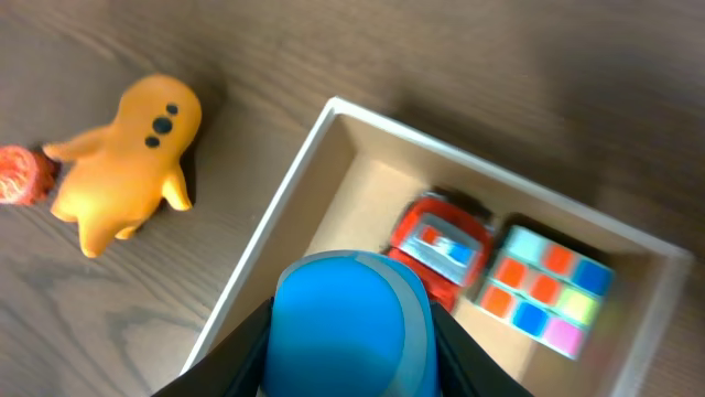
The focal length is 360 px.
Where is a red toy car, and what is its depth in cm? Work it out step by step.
Position in the image: (442, 236)
Opposite edges: (403, 216), (481, 268)
Size in pixels = √((481 - 403)² + (268 - 216)²) = 94 px
Physical size ≈ 5.6 cm
Depth = focal length · physical size / size in pixels = 360 · 5.6 / 94 = 21.4 cm
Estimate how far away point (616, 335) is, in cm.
17.6
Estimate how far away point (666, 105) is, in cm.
26.7
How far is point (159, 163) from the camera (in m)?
0.28
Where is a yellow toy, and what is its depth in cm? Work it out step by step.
Position in the image: (126, 174)
Opposite edges: (57, 218), (200, 119)
Size in pixels = √((200 - 57)² + (218 - 119)²) = 174 px
Physical size ≈ 13.0 cm
Depth = focal length · physical size / size in pixels = 360 · 13.0 / 174 = 26.9 cm
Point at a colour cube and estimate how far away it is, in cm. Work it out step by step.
Position in the image: (544, 290)
Opposite edges: (523, 331), (565, 246)
Size in pixels = √((565 - 523)² + (331 - 246)²) = 95 px
Physical size ≈ 5.5 cm
Depth = focal length · physical size / size in pixels = 360 · 5.5 / 95 = 20.8 cm
